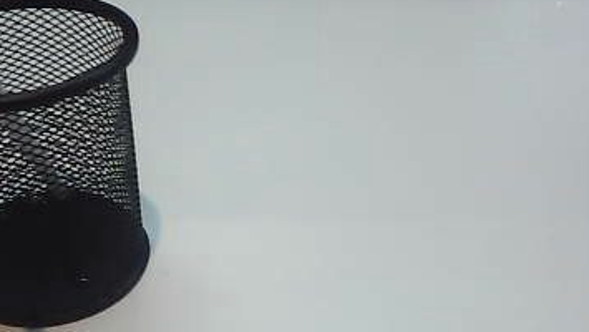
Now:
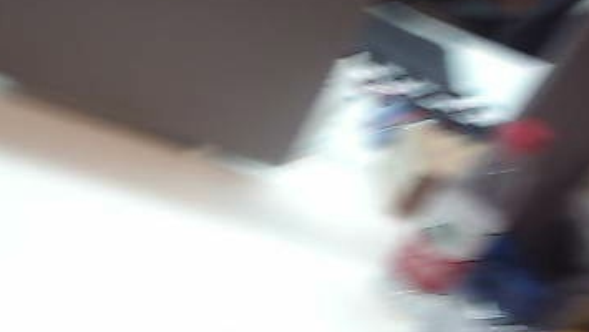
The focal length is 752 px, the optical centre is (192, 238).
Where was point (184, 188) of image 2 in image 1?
out of view
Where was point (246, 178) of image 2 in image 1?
out of view
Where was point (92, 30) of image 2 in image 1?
out of view
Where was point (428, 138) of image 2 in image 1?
out of view
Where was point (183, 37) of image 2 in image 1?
out of view
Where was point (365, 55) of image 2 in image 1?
out of view
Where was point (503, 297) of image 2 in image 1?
out of view
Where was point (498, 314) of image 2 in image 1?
out of view
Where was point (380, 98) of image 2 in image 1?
out of view
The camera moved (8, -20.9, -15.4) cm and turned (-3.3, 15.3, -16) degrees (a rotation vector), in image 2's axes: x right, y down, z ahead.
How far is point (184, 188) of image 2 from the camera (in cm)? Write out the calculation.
In image 1: out of view, so can't triangulate
Depth ≈ 81.8 cm
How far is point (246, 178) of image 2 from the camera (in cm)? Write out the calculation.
In image 1: out of view, so can't triangulate
Depth ≈ 87.3 cm
